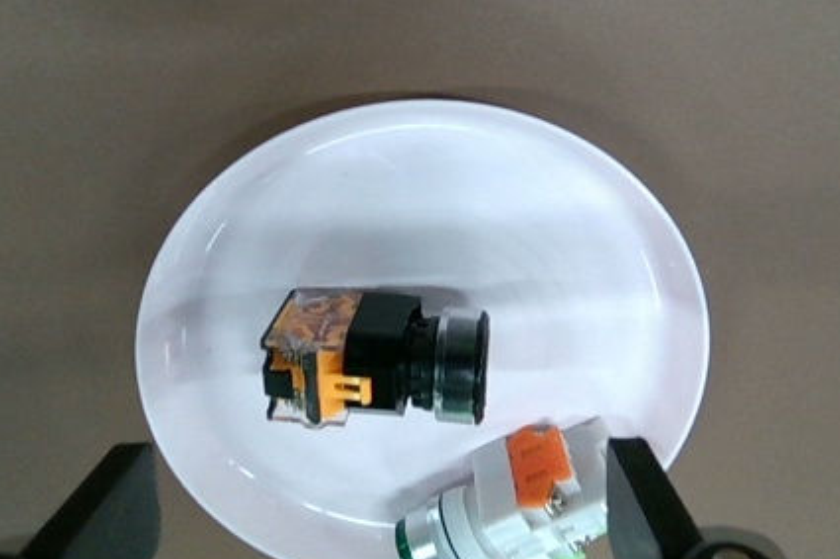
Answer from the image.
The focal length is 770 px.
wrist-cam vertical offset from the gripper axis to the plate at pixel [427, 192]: Up 4 cm
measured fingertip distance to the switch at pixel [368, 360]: 6 cm
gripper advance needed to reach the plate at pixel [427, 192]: 8 cm
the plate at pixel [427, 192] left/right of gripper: Right
